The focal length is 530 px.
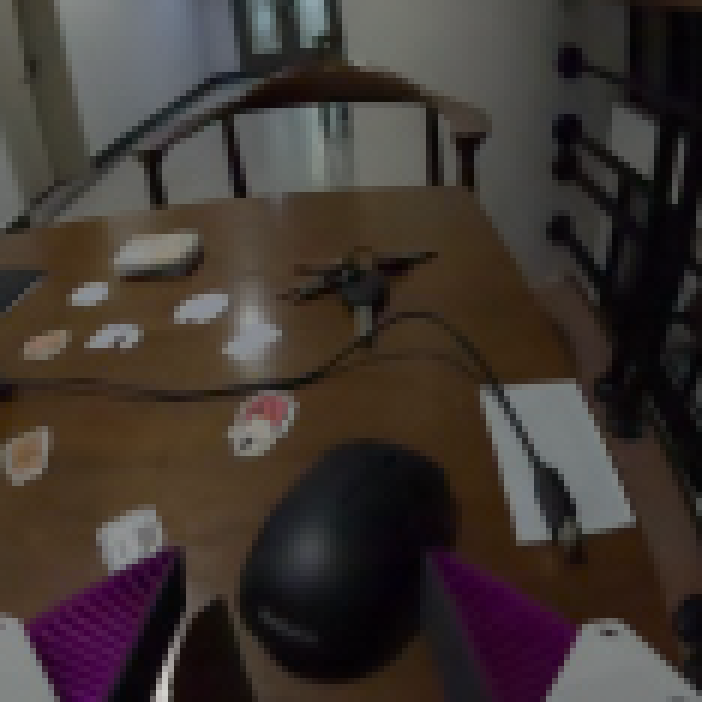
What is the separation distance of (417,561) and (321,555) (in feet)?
0.125

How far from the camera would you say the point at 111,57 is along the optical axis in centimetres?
348.8

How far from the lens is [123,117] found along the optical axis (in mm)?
3869

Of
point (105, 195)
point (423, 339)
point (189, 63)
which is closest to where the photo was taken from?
point (423, 339)

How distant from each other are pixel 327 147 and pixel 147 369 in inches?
144.68

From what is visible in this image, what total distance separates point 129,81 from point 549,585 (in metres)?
4.865

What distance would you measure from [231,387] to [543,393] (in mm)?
179

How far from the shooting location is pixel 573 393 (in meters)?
0.281

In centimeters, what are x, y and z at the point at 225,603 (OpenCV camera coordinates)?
(-4.9, 10.2, 19.1)

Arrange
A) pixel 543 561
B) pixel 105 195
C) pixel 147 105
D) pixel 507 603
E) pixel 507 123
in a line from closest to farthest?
1. pixel 507 603
2. pixel 543 561
3. pixel 507 123
4. pixel 105 195
5. pixel 147 105

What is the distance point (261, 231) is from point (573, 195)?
46.56 inches

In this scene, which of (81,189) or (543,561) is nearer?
(543,561)

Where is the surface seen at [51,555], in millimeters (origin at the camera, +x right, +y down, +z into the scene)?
(-140, 96, 205)

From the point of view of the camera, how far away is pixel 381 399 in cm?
28.6

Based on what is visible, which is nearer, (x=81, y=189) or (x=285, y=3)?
(x=81, y=189)

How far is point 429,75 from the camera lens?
123.2 cm

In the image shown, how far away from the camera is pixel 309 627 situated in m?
0.159

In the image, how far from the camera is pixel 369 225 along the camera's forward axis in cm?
46.6

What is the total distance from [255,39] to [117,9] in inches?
111.22

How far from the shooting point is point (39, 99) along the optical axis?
9.497 feet

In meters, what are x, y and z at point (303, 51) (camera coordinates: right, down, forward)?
(-0.540, -3.945, 6.072)

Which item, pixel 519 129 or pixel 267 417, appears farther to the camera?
pixel 519 129

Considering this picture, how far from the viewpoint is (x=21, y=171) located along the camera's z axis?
9.313 ft
